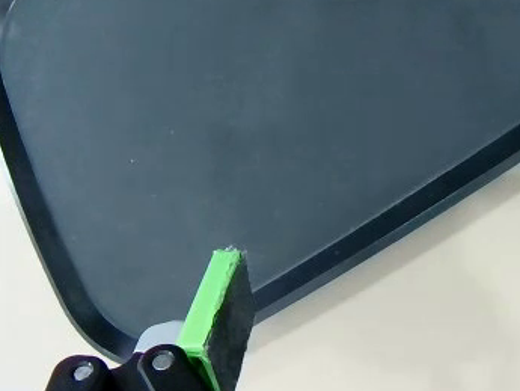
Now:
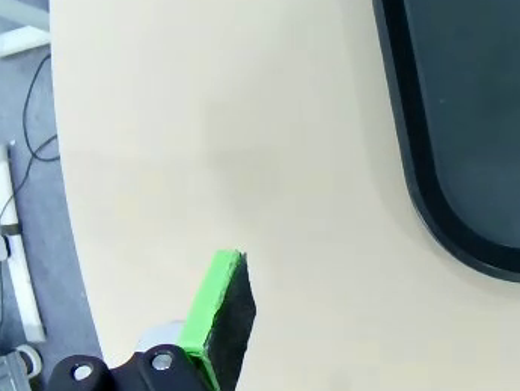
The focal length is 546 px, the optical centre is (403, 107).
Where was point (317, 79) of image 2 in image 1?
[11, 246]
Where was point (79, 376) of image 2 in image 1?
on the gripper
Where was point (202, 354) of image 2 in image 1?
on the gripper
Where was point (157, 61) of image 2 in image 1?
out of view
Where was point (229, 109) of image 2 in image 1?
out of view
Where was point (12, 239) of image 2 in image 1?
out of view
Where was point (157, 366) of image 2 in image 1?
on the gripper
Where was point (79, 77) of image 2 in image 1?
out of view
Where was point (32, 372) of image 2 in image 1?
out of view
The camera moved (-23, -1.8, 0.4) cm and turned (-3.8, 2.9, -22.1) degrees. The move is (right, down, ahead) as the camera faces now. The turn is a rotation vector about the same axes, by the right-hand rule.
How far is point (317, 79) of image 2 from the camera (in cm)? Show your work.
Same point in image 1: (11, 246)
Lens distortion: too large to triangulate
Depth by eye ≈ 25.8 cm
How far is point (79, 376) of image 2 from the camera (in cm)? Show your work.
Same point in image 1: it moves with the camera, so can't triangulate
Depth by eye ≈ 8.0 cm
